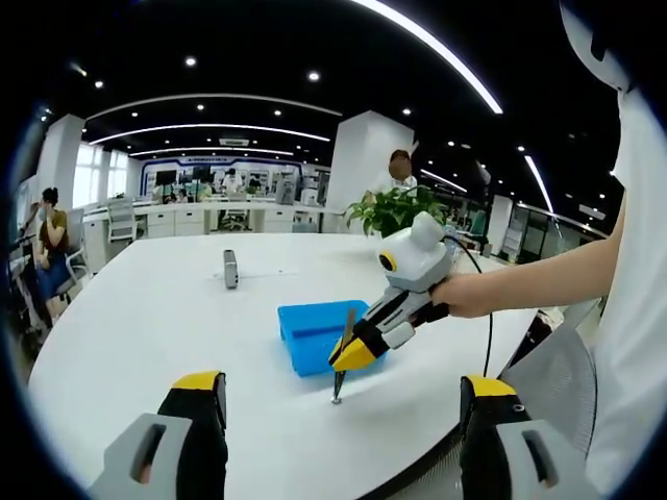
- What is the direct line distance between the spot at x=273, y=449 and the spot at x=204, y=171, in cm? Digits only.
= 573.9
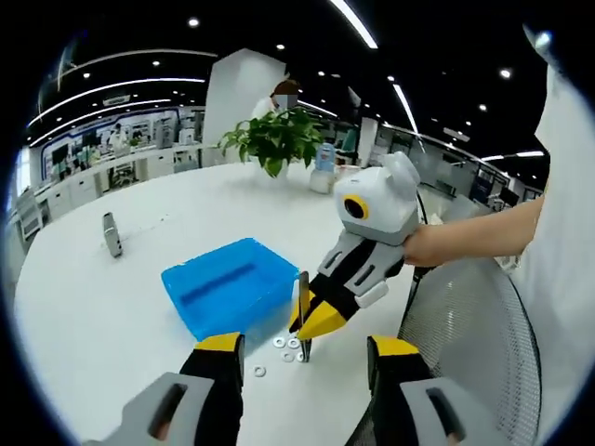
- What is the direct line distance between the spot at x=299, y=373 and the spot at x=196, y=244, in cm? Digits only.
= 31.7
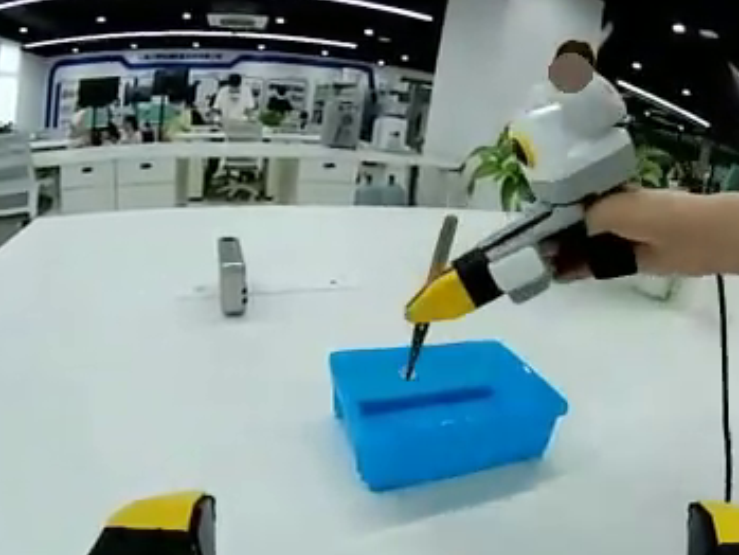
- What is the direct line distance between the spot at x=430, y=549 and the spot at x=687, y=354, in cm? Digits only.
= 48.9
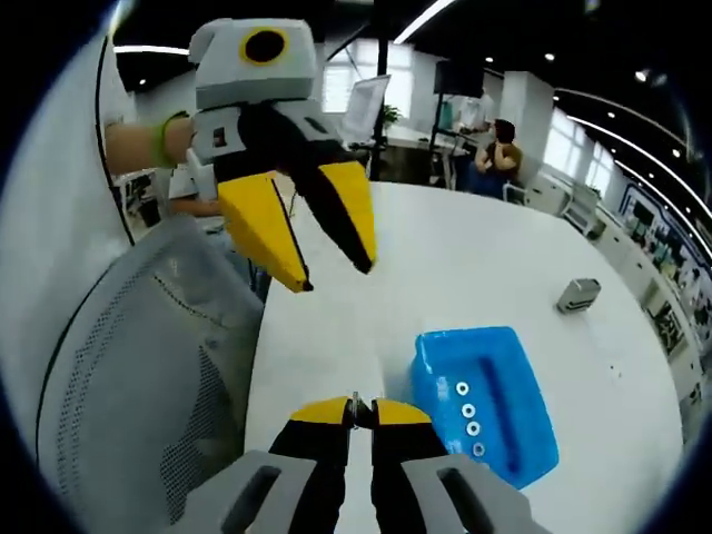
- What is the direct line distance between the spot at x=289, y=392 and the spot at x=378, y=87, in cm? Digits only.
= 78.2
